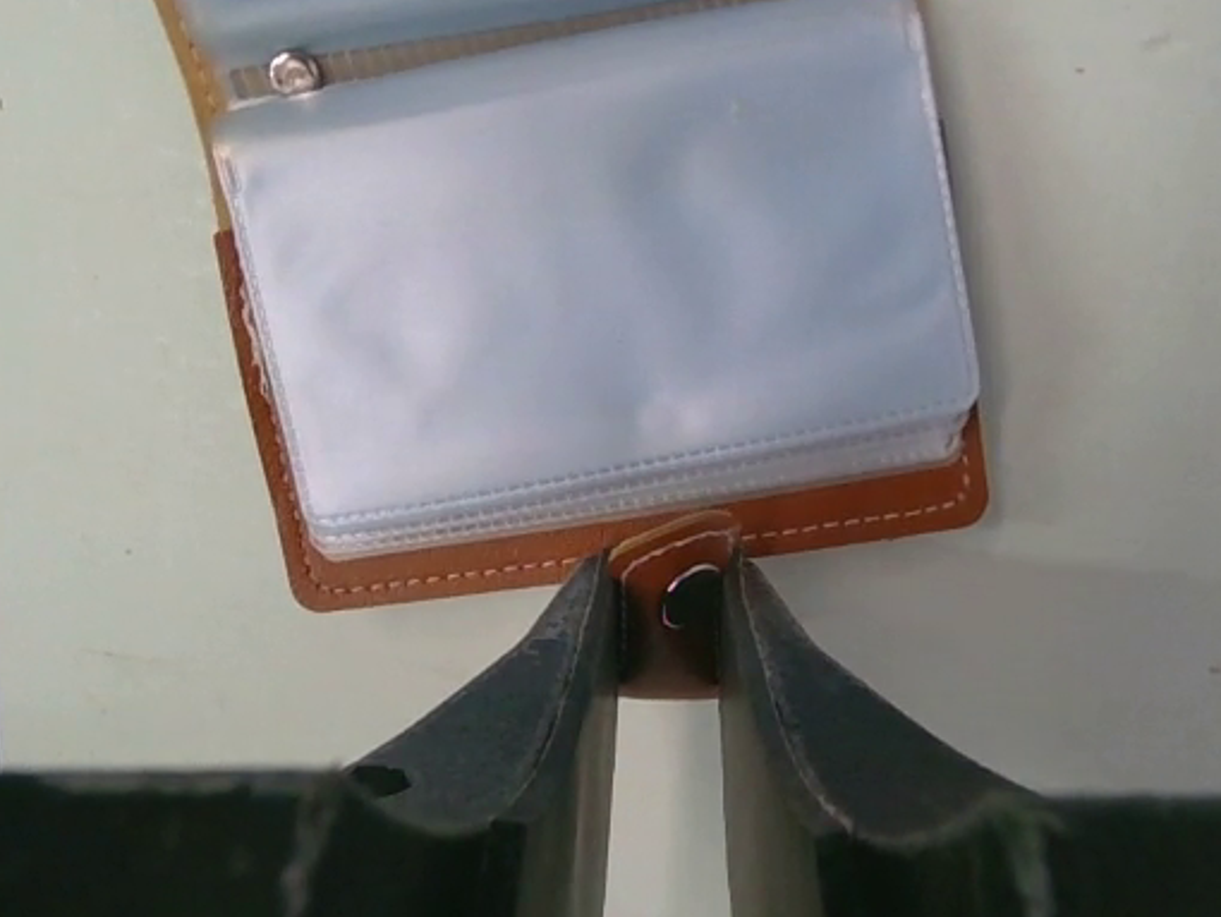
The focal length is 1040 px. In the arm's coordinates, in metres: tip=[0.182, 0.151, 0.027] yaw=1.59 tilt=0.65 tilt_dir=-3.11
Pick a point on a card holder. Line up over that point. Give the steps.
Card holder: at (597, 283)
Spot straight below the gripper: (668, 579)
Error right in the picture ≈ -0.009 m
Error up in the picture ≈ 0.042 m
Picture right, in the arm's axes = (cos(yaw), sin(yaw)) = (cos(1.59), sin(1.59)) = (-0.019, 1.000)
Picture up, in the arm's axes = (-sin(yaw), cos(yaw)) = (-1.000, -0.019)
Move = error right × picture right + error up × picture up = -0.009 × (-0.019, 1.000) + 0.042 × (-1.000, -0.019) = (-0.042, -0.010) m
Target = tip + move = (0.182, 0.151) + (-0.042, -0.010) = (0.140, 0.141) m
Distance to move = √((-0.042)² + (-0.010)²) = 0.043 m
Lined up to begin with (within 0.02 m)? 0.043 ≥ 0.02, so no
